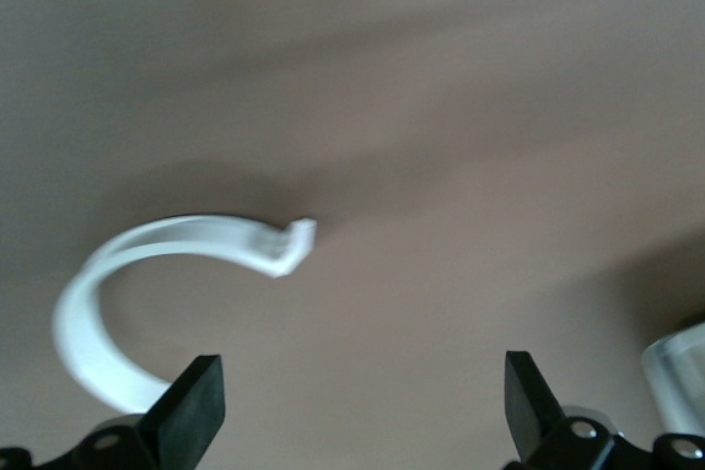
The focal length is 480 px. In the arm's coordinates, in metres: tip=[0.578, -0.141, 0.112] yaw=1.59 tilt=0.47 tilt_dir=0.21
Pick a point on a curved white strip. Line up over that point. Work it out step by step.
Curved white strip: at (82, 314)
Going straight down, the gripper lands at: (356, 182)
Gap right in the image ≈ -0.167 m
Gap up in the image ≈ -0.070 m
Image right, in the arm's axes = (cos(yaw), sin(yaw)) = (cos(1.59), sin(1.59)) = (-0.019, 1.000)
Image up, in the arm's axes = (-sin(yaw), cos(yaw)) = (-1.000, -0.019)
Move = gap right × image right + gap up × image up = -0.167 × (-0.019, 1.000) + (-0.070) × (-1.000, -0.019) = (0.073, -0.166) m
Target = tip + move = (0.578, -0.141) + (0.073, -0.166) = (0.651, -0.307) m
Distance to move = √(0.073² + (-0.166)²) = 0.181 m
Already lined up (within 0.02 m)? 0.181 ≥ 0.02, so no
